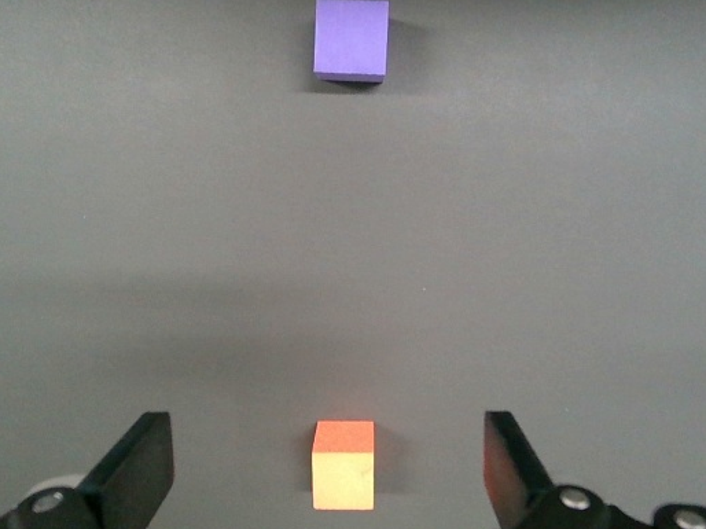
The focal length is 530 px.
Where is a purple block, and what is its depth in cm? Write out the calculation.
Pixel: (350, 26)
Edges: (349, 80), (352, 0)
Apparent span = sqrt((352 - 349)**2 + (80 - 0)**2) = 80 px
True span ~ 6.4 cm
Depth = focal length * true span / apparent span = 530 * 6.4 / 80 = 42.4 cm
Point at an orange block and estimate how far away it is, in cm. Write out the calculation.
Pixel: (344, 443)
Edges: (312, 465), (374, 465)
Apparent span = 374 - 312 = 62 px
True span ~ 6.0 cm
Depth = focal length * true span / apparent span = 530 * 6.0 / 62 = 51.3 cm
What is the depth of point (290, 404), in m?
0.564
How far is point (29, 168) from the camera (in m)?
0.529
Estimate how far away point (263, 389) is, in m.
0.562
